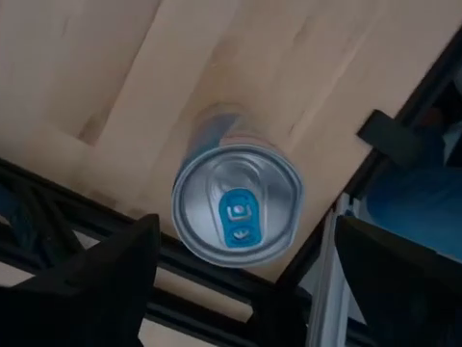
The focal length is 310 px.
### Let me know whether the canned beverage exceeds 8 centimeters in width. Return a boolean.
False

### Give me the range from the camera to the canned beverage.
About 12.2 centimeters from the camera.

